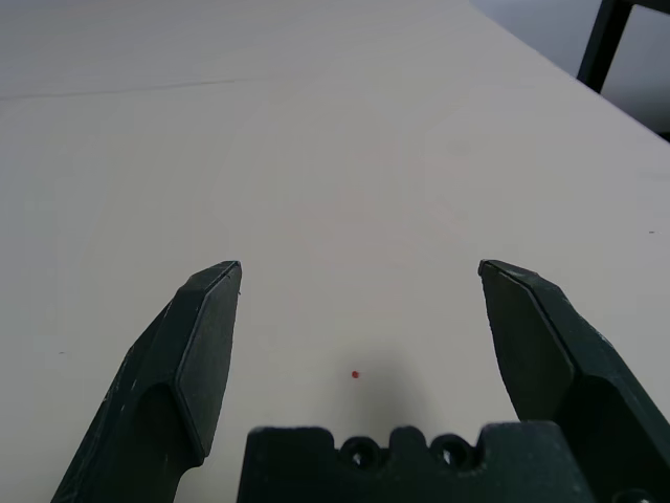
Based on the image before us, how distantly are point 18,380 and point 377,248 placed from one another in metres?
0.187

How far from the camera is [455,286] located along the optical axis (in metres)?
0.212

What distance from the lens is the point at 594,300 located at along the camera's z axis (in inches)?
7.85

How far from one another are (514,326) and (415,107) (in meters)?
0.322

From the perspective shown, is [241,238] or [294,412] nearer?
[294,412]

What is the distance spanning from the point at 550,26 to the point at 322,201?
5.225 feet

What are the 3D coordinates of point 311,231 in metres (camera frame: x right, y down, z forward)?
(-0.011, -0.012, 0.255)

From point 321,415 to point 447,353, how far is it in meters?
0.061

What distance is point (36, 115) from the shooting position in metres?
0.439

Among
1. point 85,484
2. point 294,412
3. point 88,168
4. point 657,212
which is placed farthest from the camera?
point 88,168

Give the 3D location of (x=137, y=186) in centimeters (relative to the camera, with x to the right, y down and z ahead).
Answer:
(-14.5, -4.9, 31.1)

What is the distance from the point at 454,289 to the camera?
0.210 meters

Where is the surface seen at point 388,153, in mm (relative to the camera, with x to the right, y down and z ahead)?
(47, -76, 321)

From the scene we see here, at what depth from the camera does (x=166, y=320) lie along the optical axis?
9.1 centimetres

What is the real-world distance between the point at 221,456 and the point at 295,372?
44mm

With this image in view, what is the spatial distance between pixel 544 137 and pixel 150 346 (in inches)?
13.18

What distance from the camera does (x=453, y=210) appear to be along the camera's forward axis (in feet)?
0.856

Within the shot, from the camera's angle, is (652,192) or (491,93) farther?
(491,93)

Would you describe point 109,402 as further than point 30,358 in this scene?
No

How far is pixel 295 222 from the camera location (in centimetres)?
26.3

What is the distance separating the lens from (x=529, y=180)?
280mm

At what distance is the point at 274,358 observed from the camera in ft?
0.614

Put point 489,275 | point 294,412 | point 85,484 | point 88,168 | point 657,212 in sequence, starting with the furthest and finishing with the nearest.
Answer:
point 88,168, point 657,212, point 294,412, point 489,275, point 85,484
